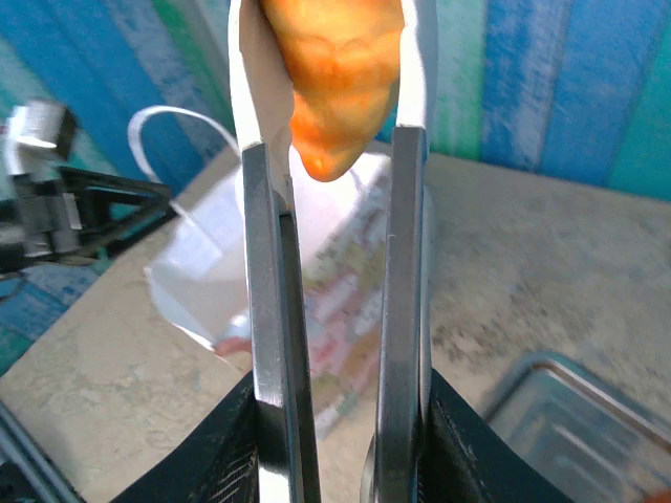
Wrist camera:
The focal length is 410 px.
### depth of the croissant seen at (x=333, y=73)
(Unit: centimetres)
Approximately 12.9 cm.

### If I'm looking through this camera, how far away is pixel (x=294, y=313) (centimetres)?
It's roughly 9.3 cm from the lens.

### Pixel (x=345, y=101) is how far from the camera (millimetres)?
Looks like 136 mm.

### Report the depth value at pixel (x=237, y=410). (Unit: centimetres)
7.2 cm.

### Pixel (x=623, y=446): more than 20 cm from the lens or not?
yep

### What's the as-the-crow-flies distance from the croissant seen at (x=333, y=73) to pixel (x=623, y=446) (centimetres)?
It comes to 46.8 cm.

